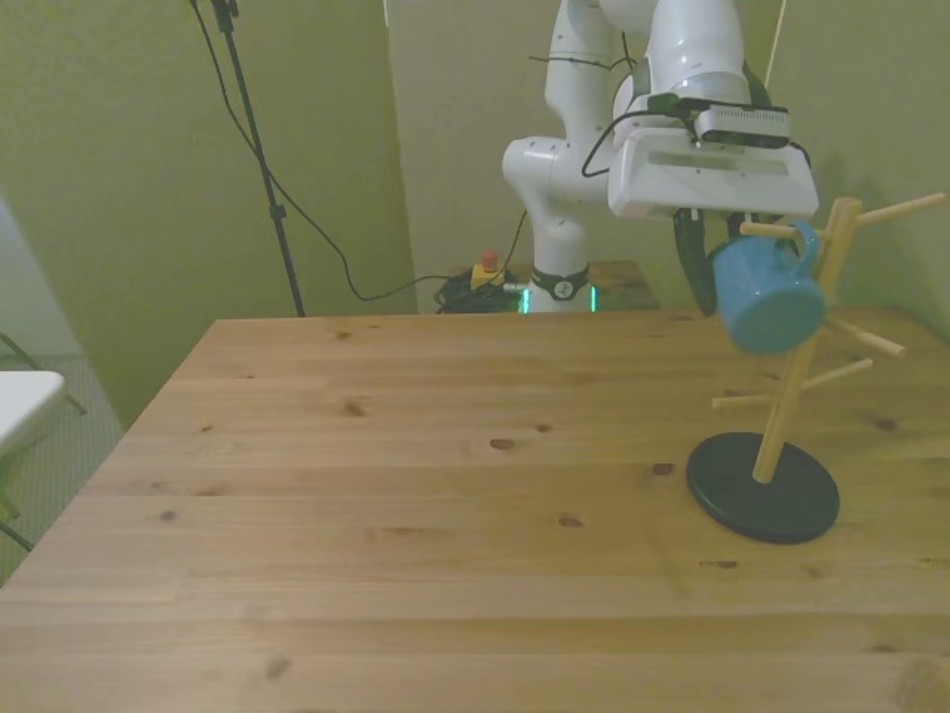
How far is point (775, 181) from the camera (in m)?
0.555
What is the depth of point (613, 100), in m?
0.627
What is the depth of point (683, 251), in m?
0.550
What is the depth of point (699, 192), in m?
0.540
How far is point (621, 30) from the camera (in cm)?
75.9
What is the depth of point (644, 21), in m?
0.742
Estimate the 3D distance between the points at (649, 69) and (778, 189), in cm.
18.1
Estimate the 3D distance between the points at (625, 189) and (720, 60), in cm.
16.2
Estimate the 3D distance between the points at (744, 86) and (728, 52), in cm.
3.9
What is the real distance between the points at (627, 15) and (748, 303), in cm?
44.4
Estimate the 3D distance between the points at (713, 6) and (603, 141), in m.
0.162
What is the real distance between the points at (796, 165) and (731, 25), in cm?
14.8
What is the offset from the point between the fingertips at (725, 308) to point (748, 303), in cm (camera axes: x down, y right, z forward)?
-0.3, 1.8, -0.8
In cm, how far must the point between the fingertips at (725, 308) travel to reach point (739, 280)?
3.1
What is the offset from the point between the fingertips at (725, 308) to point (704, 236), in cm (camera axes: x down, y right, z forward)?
-6.6, -1.8, 0.3
